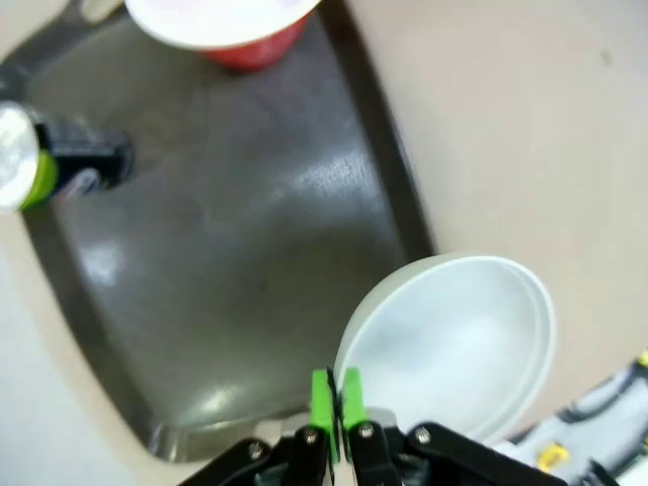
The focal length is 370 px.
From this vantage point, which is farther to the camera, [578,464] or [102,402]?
[578,464]

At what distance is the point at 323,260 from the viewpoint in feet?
0.864

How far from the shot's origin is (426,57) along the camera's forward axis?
23.9cm

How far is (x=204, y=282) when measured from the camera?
0.850ft

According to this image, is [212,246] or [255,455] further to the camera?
[212,246]

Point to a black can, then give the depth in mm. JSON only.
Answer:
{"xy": [56, 163], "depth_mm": 142}

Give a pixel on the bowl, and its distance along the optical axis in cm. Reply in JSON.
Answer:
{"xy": [456, 339], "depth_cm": 15.3}

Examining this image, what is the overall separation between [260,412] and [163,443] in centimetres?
9.9

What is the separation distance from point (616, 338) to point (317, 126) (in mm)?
391

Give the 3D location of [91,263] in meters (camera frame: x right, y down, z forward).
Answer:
(-0.182, 0.012, 0.248)

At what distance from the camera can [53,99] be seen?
0.713 feet

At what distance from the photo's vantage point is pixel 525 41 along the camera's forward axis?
9.42 inches

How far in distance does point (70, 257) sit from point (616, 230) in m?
0.496

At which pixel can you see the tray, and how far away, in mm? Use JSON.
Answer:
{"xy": [234, 244], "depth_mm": 255}

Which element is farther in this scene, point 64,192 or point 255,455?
point 64,192

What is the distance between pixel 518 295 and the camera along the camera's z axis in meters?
0.144

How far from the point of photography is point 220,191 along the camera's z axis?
9.70 inches

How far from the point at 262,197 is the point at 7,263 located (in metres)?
0.248

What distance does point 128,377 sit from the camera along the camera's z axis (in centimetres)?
26.9

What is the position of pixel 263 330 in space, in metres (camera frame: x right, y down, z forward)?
(-0.045, 0.062, 0.271)
